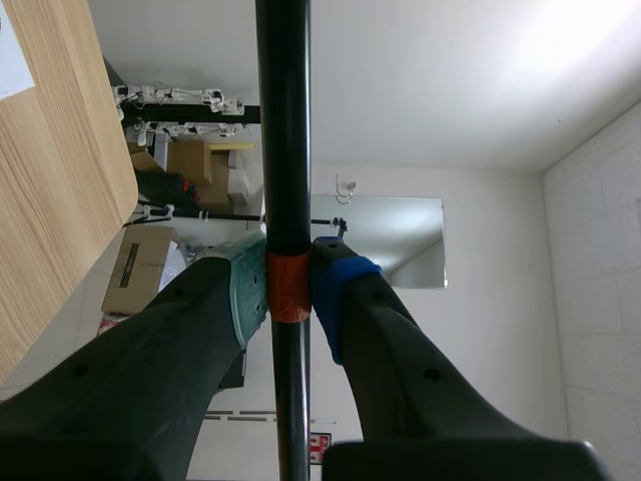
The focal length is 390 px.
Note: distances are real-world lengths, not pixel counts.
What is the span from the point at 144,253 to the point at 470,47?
1881 mm

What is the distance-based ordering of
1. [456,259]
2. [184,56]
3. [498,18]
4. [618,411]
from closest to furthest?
[498,18]
[184,56]
[618,411]
[456,259]

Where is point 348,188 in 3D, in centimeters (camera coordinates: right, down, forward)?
(15.7, -36.9, 293.2)

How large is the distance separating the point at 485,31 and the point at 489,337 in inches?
76.45

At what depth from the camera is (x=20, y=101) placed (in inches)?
15.35

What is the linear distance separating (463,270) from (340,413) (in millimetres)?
1297

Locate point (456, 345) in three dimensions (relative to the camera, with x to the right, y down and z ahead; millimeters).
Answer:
(890, 736, 2692)

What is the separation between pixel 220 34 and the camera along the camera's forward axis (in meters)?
1.621

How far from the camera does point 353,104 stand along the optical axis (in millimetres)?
2138

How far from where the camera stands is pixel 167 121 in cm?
192.3

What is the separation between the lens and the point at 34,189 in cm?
41.2

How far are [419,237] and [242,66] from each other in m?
1.702

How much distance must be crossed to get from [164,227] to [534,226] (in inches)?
96.82

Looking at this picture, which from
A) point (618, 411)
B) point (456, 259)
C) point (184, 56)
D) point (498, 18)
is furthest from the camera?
point (456, 259)

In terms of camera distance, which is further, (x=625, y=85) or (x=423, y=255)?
(x=423, y=255)

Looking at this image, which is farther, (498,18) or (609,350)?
(609,350)

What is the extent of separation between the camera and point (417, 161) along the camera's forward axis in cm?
280.4

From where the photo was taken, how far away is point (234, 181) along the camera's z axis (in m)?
2.618

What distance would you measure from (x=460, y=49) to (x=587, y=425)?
90.55 inches

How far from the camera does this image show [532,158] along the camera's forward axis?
2.636 metres

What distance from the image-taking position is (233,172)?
2.616 m

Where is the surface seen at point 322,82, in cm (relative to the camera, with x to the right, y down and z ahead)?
(-2.5, -78.3, 196.7)
